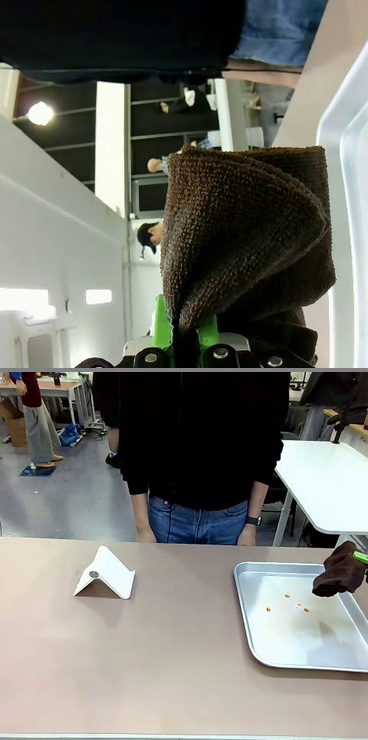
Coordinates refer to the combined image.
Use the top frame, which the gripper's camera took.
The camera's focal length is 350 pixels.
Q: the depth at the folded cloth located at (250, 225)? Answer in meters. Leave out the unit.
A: 0.12
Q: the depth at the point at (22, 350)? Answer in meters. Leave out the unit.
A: 2.37
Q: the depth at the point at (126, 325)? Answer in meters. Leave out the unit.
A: 4.95
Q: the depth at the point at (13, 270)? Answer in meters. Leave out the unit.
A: 2.49
